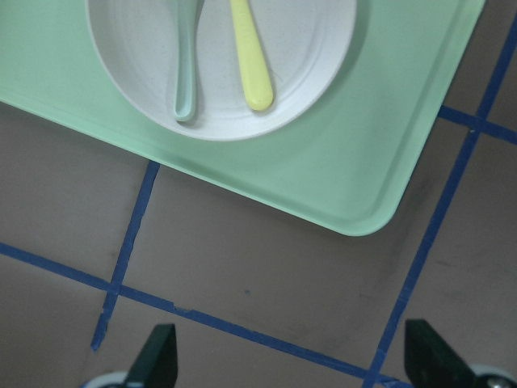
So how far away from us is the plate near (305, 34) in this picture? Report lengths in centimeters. I'd say 29.8 centimeters.
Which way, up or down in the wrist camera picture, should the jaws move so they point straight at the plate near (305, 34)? Should be up.
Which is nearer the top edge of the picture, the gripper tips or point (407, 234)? Point (407, 234) is nearer the top of the picture than the gripper tips.
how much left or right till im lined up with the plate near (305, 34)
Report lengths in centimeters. Looks like 2.3 centimeters to the right.
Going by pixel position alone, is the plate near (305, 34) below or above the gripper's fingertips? The plate near (305, 34) appears above the gripper's fingertips in the picture.
